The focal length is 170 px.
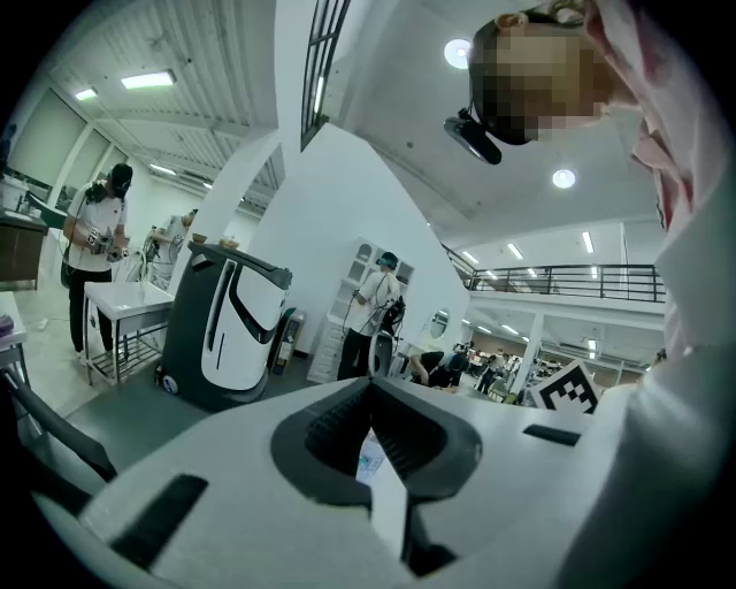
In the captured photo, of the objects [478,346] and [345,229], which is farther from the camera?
[478,346]

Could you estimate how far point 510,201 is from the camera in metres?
4.32

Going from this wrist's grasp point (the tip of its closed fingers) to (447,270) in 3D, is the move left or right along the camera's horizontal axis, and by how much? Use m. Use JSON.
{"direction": "right", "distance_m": 1.485}

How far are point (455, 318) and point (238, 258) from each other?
11.408 feet

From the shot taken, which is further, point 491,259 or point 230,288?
point 491,259

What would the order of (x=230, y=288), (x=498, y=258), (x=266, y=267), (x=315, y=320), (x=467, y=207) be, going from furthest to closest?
1. (x=498, y=258)
2. (x=467, y=207)
3. (x=315, y=320)
4. (x=266, y=267)
5. (x=230, y=288)

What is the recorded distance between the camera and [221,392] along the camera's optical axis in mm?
782

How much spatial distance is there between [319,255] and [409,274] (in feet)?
4.47

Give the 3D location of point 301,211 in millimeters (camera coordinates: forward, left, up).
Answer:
(2172, 904, 1123)

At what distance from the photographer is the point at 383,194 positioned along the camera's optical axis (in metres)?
2.56

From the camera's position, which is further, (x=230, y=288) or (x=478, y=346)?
(x=478, y=346)

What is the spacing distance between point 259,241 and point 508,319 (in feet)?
23.91

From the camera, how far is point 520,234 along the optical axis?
484.0 centimetres

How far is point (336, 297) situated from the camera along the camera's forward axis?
218.1 cm

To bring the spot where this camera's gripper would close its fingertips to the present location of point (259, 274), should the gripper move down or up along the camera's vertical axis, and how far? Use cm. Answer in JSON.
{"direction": "up", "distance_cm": 16.0}

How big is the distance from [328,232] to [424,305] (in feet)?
6.33

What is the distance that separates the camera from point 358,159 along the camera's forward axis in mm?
2392

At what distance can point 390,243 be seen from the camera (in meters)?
2.60

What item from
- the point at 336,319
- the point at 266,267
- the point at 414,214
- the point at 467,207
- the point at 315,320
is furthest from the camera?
the point at 467,207

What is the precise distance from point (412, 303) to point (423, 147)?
4.77 meters

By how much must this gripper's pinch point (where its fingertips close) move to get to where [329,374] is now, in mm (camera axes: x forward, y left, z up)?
(1737, 444, -879)

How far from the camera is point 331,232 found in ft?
7.58

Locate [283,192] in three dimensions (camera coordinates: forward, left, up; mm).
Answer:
(2082, 1172, 1395)

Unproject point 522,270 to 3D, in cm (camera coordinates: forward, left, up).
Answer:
(458.4, -510.1, 72.2)

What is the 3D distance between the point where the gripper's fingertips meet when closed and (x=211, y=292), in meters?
1.12

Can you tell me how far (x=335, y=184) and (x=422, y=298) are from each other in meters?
2.27

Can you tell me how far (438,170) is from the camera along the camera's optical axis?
4714 millimetres
